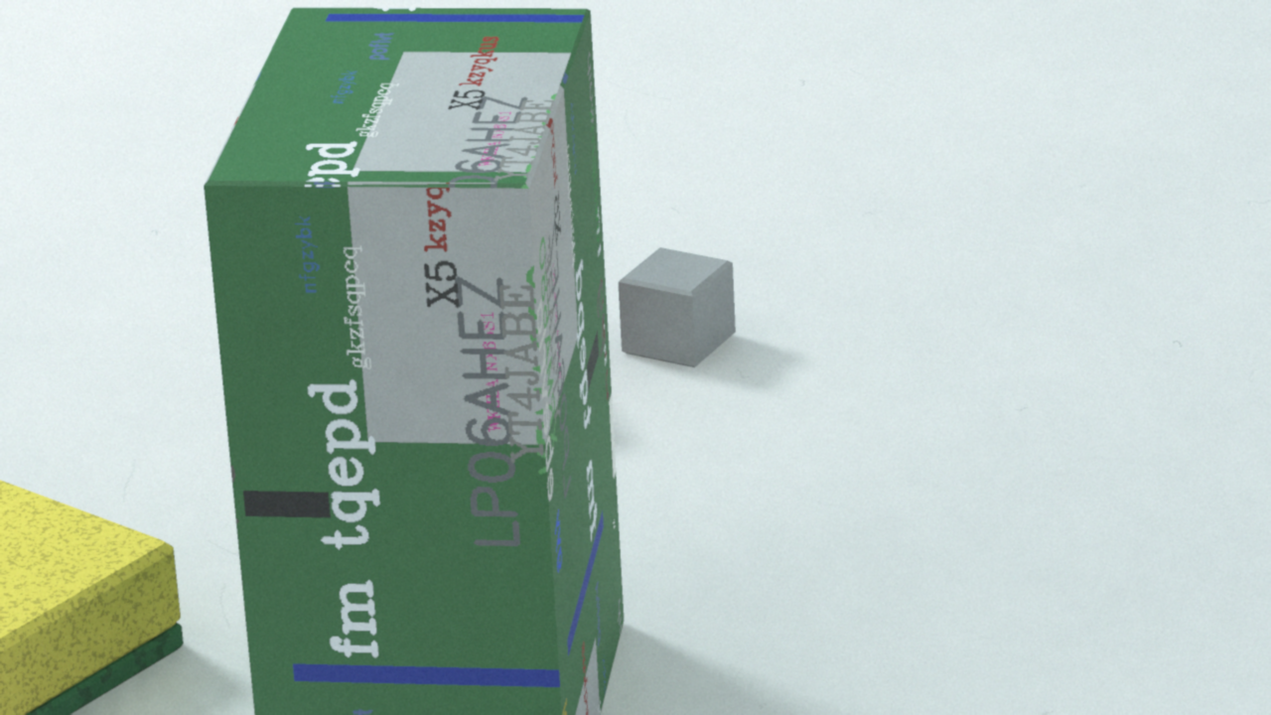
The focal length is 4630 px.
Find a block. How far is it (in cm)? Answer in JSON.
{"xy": [676, 307], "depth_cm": 118.7}
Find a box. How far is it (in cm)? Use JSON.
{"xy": [420, 365], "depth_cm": 94.7}
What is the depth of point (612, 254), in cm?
125.7
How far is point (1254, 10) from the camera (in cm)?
139.1
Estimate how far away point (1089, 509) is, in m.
1.115
